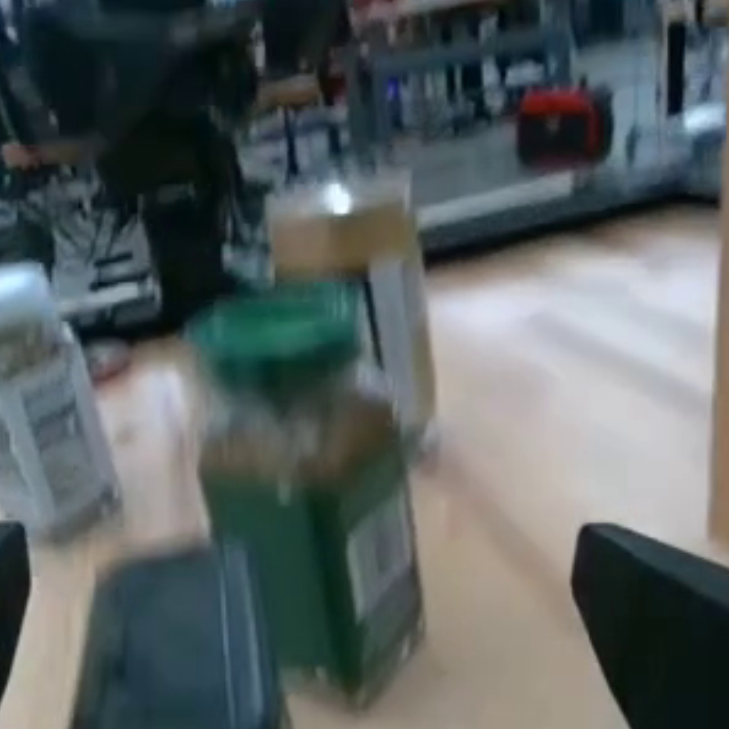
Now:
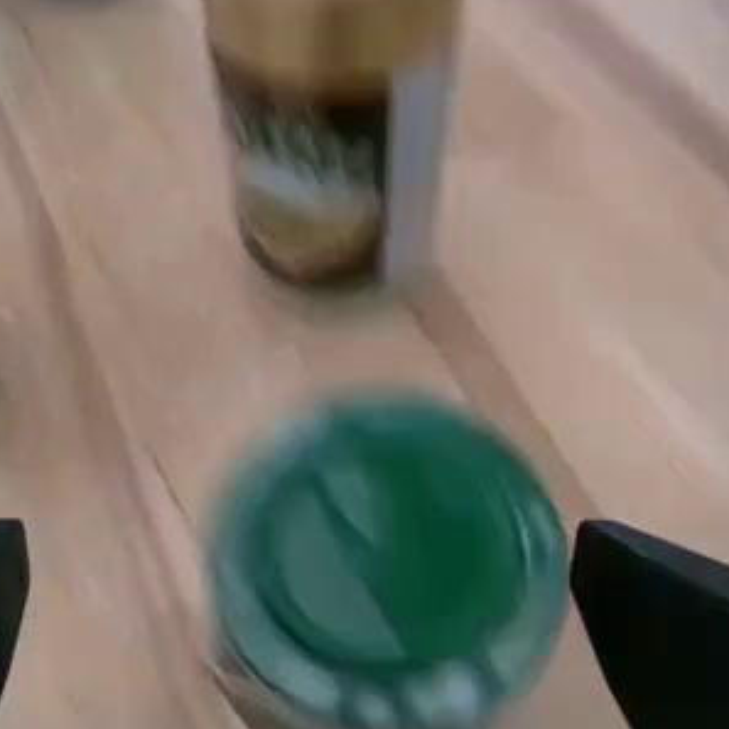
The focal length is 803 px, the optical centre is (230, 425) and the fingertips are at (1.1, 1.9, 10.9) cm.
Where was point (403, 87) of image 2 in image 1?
[377, 271]
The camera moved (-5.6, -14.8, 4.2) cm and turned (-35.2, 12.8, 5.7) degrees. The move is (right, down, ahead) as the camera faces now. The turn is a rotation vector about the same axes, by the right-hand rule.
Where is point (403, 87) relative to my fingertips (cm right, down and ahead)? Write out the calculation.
Same point in image 1: (377, 271)
Lens distortion: small
Without the rotation = (377, 271) rotated by (35.2, -12.8, -5.7) degrees = (158, -411)
Parallax in y = -411 - 87 = -498 px
Pixels from centre = -411 - 425 = -836 px
Depth = (focal length × move down - pixels from centre × move ahead) / parallax = (803 × (-14.8) - (-836) × 4.2) / (-498) = (-11884.4 - (-3511.2)) / (-498) = -8373.2 / (-498) = 16.8 cm
Right of the camera = (x - centre x) × depth / focal length = (403 - 230) × 16.8 / 803 = 3.6 cm
Down from the camera = (y - centre y) × depth / focal length = (87 - 425) × 16.8 / 803 = -7.1 cm
From the fingertips = (right, down, depth) - fingertips = (3.6, -7.1, 16.8) - (1.1, 1.9, 10.9) = (2.5, -9.0, 5.9) cm
Would closing now pinch that exact spot? no
